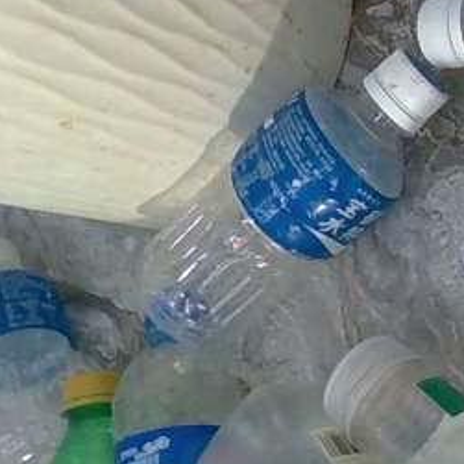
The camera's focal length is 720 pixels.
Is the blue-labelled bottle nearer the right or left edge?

right

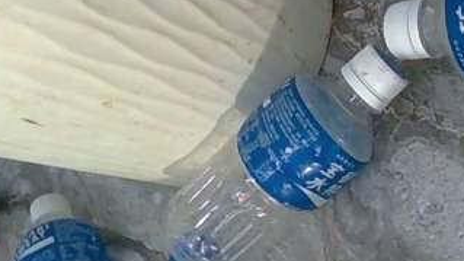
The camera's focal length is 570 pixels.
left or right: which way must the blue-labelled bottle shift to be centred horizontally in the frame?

left

